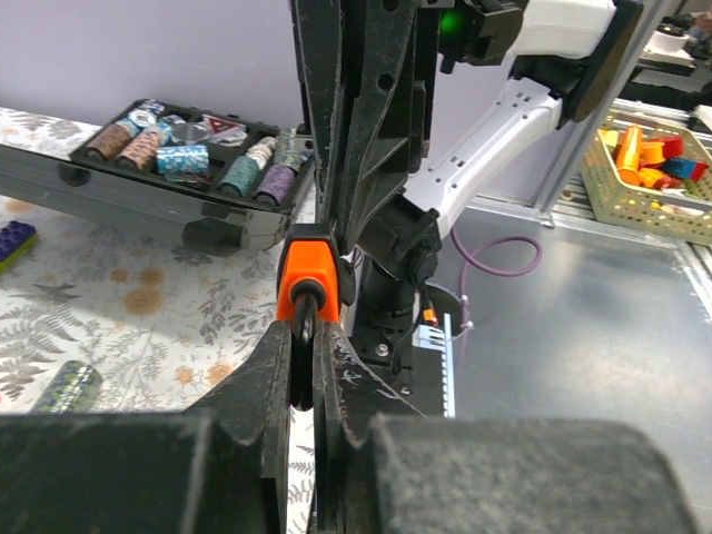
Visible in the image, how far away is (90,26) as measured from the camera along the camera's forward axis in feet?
2.38

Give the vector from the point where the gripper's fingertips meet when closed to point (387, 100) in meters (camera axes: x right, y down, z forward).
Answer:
(0.029, -0.096, 0.073)

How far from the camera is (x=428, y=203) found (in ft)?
1.65

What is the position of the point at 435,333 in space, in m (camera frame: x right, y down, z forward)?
(0.095, 0.081, 0.593)

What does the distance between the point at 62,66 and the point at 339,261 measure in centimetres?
84.8

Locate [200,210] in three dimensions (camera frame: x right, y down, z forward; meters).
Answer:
(-0.139, -0.050, 0.419)

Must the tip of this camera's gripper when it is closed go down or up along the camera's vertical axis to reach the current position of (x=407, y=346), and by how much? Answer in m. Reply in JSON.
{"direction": "down", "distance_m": 0.071}

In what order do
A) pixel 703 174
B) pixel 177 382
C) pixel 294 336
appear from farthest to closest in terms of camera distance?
pixel 703 174 > pixel 177 382 > pixel 294 336

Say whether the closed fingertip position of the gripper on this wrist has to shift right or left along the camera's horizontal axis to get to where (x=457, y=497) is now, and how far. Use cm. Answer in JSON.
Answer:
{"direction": "right", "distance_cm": 2.1}

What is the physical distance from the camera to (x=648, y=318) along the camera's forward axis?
2.247 feet

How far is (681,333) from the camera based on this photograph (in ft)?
2.21

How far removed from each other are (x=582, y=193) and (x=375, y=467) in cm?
98.0

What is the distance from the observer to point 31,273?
54.4cm

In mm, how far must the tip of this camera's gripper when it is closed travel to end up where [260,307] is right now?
437

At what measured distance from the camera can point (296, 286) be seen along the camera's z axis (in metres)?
0.14

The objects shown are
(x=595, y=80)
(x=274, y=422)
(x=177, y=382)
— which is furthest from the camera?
(x=595, y=80)

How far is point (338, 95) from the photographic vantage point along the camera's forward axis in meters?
0.22

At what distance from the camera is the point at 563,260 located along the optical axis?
2.457 feet

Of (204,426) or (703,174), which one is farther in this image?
(703,174)

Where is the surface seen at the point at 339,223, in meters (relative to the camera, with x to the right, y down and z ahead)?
(-0.008, -0.020, 0.218)

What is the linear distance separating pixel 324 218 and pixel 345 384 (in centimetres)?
13.7

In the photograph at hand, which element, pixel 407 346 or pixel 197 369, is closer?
pixel 197 369

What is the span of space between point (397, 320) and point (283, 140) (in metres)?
0.33

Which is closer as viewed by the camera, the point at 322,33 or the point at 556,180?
the point at 322,33

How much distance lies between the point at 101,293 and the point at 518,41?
50.7 cm

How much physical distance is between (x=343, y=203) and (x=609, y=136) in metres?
0.91

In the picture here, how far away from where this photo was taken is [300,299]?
0.466 ft
